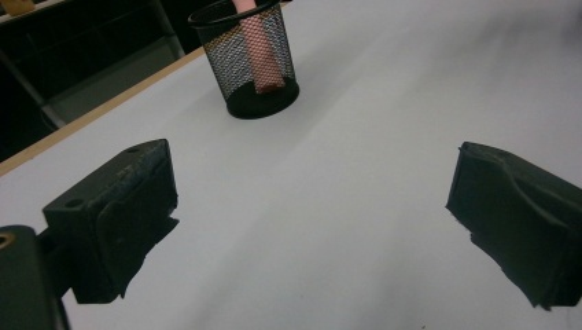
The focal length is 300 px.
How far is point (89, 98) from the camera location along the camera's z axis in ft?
4.99

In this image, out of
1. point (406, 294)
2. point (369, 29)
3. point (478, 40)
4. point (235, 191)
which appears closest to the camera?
point (406, 294)

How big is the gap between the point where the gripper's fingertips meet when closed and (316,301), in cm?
7.7

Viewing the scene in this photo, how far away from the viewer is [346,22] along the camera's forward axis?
472 mm

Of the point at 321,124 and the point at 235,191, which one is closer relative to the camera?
the point at 235,191

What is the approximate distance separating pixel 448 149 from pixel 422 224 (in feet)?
0.24

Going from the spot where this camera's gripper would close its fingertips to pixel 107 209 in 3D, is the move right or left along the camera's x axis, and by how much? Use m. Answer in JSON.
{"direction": "left", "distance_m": 0.050}

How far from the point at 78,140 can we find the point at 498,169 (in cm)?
42.3

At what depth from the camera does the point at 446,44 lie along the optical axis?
1.129 ft

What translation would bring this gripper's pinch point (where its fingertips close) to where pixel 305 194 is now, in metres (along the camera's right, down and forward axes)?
(0.001, 0.015, 0.101)

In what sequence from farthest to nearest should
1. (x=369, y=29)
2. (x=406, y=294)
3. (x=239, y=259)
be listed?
(x=369, y=29) > (x=239, y=259) > (x=406, y=294)

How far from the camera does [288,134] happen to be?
27.4 centimetres

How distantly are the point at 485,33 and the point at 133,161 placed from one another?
411 millimetres

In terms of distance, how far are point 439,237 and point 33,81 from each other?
5.684 ft

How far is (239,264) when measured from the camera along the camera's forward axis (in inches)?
7.13

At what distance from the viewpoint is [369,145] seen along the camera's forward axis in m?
0.24

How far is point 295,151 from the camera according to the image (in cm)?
25.3

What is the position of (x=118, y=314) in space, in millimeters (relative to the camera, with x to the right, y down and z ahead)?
(-100, 88, 173)

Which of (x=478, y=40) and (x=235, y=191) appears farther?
(x=478, y=40)

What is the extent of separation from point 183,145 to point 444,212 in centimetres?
24.0

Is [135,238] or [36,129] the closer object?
[135,238]

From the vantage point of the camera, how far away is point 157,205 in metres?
0.08

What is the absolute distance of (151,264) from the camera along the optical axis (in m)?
0.20

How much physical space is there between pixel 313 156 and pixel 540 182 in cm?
18.2

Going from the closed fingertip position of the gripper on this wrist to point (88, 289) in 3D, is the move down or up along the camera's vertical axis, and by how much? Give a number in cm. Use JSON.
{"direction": "down", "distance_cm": 2.1}

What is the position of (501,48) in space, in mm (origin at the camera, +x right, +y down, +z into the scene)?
(225, -122, 312)

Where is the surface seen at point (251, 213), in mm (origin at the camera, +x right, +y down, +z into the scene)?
(-27, 35, 210)
